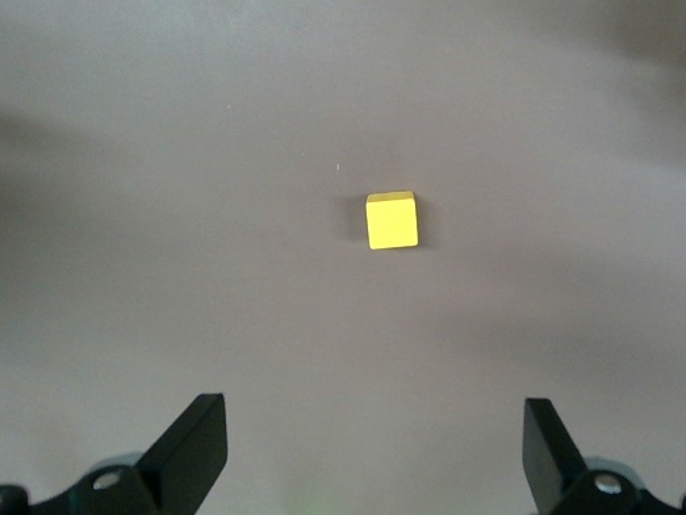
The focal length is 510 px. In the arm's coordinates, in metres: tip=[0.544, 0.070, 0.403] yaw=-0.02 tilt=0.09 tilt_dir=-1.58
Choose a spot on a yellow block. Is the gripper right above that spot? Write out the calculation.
Yellow block: at (390, 210)
Spot straight below the gripper: (398, 212)
Gap right in the image ≈ -0.008 m
Gap up in the image ≈ 0.002 m
Image right, in the arm's axes = (cos(yaw), sin(yaw)) = (cos(-0.02), sin(-0.02)) = (1.000, -0.020)
Image up, in the arm's axes = (-sin(yaw), cos(yaw)) = (0.020, 1.000)
Move = gap right · image right + gap up · image up = -0.008 · (1.000, -0.020) + 0.002 · (0.020, 1.000) = (-0.008, 0.002) m
Target = tip + move = (0.544, 0.070) + (-0.008, 0.002) = (0.536, 0.072) m
Length of the move = √((-0.008)² + 0.002²) = 0.008 m
Lined up (within 0.02 m)? 0.008 < 0.02, so yes
